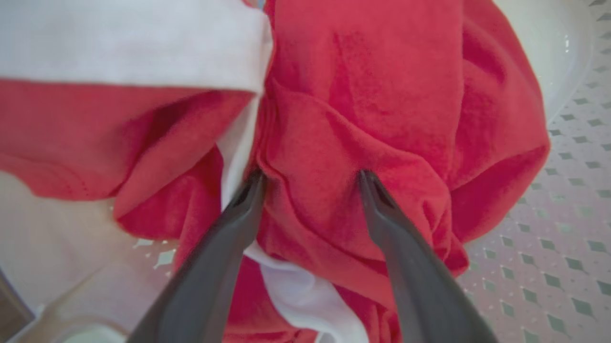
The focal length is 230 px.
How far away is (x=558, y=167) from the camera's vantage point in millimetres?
114

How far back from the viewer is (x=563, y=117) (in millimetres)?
124

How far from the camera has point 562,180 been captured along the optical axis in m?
0.110

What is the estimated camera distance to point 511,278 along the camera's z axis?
109 mm

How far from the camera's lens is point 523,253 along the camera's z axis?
0.359ft

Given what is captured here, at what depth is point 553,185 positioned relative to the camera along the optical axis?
0.113 meters

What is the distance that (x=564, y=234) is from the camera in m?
0.098

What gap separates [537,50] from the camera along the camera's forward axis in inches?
5.64

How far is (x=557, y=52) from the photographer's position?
0.136 metres

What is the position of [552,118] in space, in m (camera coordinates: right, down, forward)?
(0.144, -0.027, 0.130)
